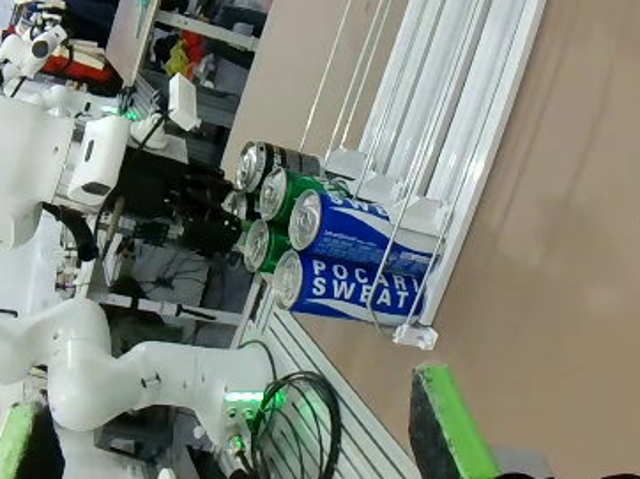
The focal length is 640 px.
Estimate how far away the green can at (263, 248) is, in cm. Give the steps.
Physical size ≈ 4.6 cm
Edge pixels: (251, 269), (276, 230)
Size in the image = √((276 − 251)² + (269 − 230)²) = 46 px
Distance = focal length × physical size ÷ size in the image = 640 × 4.6 ÷ 46 = 64.0 cm
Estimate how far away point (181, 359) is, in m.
1.07
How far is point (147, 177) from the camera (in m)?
0.61
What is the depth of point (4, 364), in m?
0.95
